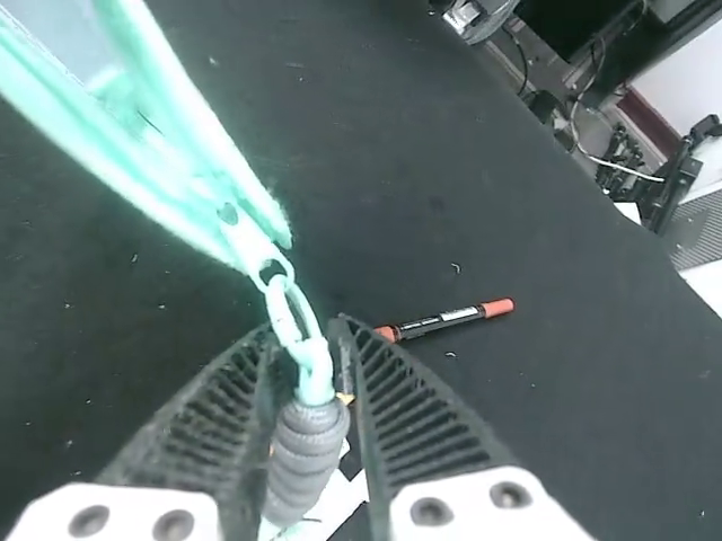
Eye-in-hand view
Of the surface at (x=229, y=272) and the surface at (x=392, y=196), is the latter farther from the camera? yes
The surface at (x=341, y=278) is how far from the camera? roughly 33.4 centimeters
Which is farther away in this picture, the surface at (x=49, y=448) or the surface at (x=656, y=419)? the surface at (x=656, y=419)
How far does the surface at (x=610, y=343) lie from the point of view of this shot? roughly 39.7 centimeters
Estimate the camera's range to the surface at (x=527, y=321). roughly 37.7 centimeters
distance from the surface at (x=49, y=448) to the surface at (x=229, y=272)? roughly 12.8 centimeters
